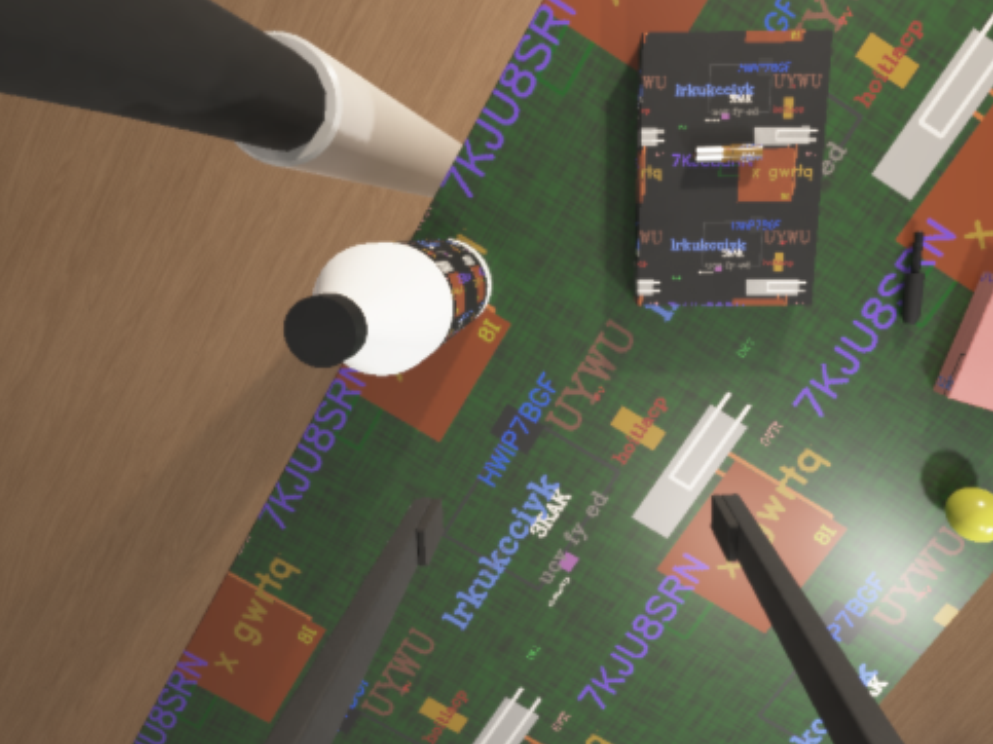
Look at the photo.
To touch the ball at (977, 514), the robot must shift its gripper 29.9 cm to the right, 13.0 cm down and 26.1 cm forward.
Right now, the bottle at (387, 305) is 15.7 cm from the gripper tips.
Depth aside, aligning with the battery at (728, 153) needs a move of 10.3 cm to the right and 12.8 cm up.
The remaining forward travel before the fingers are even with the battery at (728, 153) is 26.1 cm.
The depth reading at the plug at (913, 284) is 41.8 cm.
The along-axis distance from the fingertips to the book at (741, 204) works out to 27.2 cm.
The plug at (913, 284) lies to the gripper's right.
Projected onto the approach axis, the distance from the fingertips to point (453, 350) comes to 30.6 cm.
